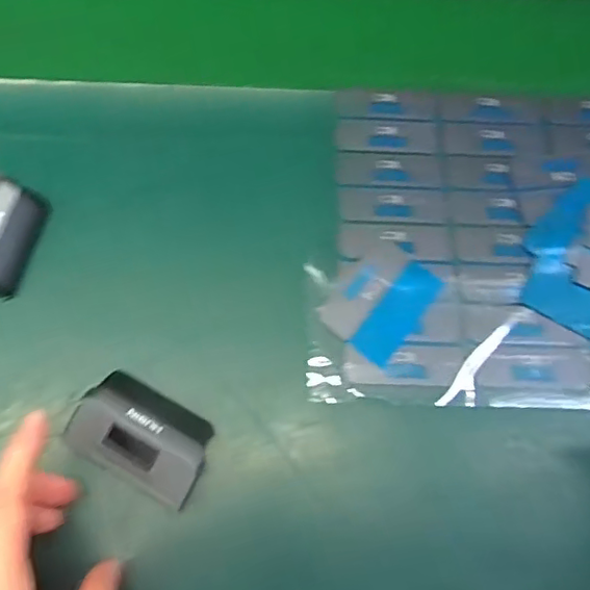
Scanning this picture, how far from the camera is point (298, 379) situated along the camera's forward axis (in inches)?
14.05

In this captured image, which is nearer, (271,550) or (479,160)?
(271,550)

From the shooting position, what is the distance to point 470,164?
1.354 ft

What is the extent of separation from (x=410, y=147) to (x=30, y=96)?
0.265 metres

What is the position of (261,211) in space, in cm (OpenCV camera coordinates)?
(-2.2, -5.4, 37.7)

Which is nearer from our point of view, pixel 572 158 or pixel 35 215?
pixel 35 215

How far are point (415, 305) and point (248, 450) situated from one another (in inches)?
5.31

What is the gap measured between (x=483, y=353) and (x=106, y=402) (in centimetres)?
22.2

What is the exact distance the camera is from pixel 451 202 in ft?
1.324

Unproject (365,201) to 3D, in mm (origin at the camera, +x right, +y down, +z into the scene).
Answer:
(46, -63, 394)

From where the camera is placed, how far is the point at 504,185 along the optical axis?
41.1 cm

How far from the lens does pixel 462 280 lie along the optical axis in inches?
15.34

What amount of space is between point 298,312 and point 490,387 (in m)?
0.121

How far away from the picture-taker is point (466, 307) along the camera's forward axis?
0.383m

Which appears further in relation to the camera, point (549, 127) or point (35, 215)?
point (549, 127)

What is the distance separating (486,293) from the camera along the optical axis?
0.388 metres

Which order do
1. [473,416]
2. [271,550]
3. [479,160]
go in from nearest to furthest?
[271,550] → [473,416] → [479,160]

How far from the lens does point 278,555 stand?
1.083 ft

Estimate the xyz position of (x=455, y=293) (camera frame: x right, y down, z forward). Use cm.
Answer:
(9.9, -0.2, 38.5)

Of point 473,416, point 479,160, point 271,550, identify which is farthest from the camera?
point 479,160

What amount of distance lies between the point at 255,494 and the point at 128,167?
0.217m

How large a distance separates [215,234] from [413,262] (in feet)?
0.419

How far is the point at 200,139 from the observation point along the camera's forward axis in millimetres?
379
